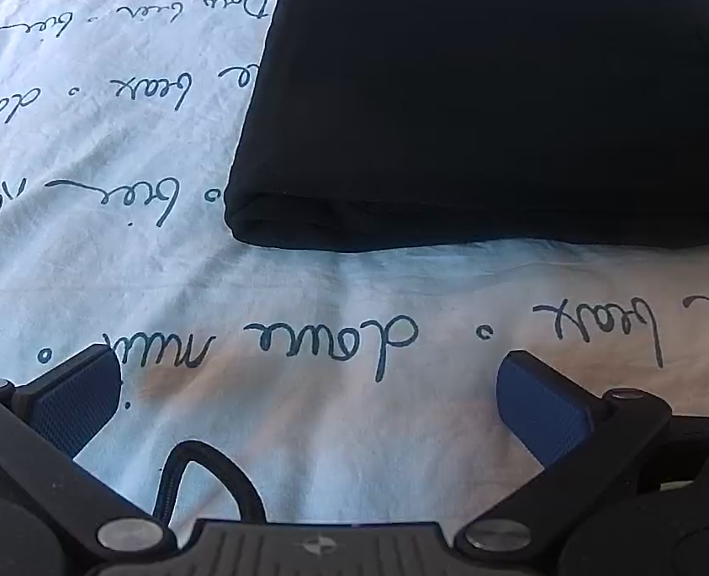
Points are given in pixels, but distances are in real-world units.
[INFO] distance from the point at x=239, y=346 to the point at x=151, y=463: 4 cm.
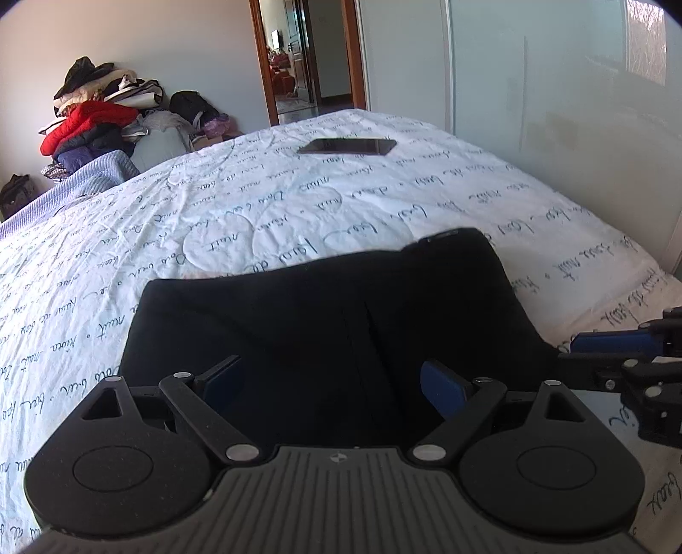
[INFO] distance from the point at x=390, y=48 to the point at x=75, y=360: 142 cm.
